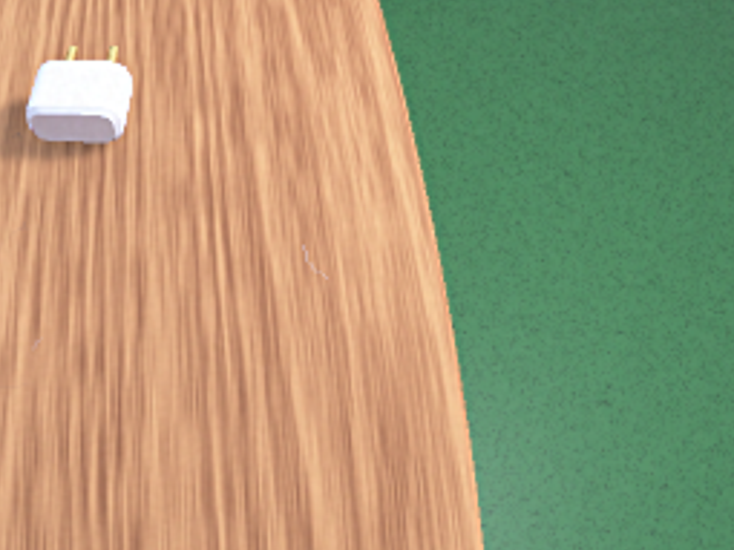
pixel 467,318 compared to the charger seen at 79,99, nearer	The charger seen at 79,99
pixel 338,131 observed depth	33.1 cm
direct distance the charger seen at 79,99–pixel 715,323	125.1 cm
pixel 485,364 range from camera	119.0 cm
